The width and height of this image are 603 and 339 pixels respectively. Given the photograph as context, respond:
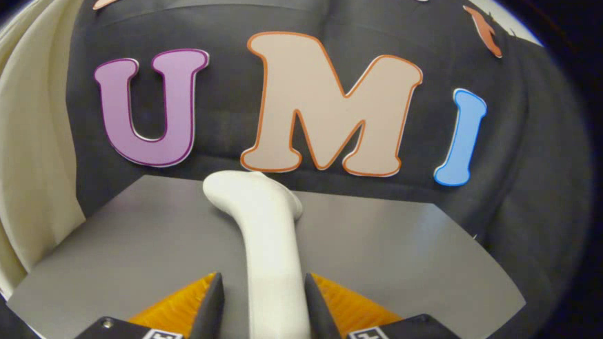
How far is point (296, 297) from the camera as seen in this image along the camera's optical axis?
12.0cm

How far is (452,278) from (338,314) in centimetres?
22.4

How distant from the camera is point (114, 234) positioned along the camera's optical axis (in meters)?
0.183

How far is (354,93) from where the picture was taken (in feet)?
1.379

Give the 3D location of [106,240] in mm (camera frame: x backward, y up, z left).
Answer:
(-168, -85, 213)

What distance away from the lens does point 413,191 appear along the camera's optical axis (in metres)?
0.529

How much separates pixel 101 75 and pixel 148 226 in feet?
1.431

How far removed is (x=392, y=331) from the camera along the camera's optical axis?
6.3cm

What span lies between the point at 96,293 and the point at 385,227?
0.368 metres

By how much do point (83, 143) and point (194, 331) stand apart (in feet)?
2.073

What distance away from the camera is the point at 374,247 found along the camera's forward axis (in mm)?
259

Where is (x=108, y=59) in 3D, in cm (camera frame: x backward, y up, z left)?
(-30.5, 31.1, 40.8)

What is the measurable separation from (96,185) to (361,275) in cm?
67.8

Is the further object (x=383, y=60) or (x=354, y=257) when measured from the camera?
(x=383, y=60)

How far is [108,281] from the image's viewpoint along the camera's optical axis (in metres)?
0.120

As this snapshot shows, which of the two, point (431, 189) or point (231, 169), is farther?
point (431, 189)

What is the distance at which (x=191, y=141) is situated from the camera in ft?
1.408

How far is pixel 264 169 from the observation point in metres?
0.460

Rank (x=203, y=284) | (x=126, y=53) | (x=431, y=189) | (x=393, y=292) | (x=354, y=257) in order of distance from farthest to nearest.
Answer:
1. (x=431, y=189)
2. (x=126, y=53)
3. (x=354, y=257)
4. (x=393, y=292)
5. (x=203, y=284)

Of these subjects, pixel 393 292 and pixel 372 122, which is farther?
pixel 372 122

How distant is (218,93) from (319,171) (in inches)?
10.77

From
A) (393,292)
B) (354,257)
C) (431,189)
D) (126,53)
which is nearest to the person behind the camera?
(393,292)

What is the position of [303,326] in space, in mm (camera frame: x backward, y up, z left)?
(-99, -101, -5)
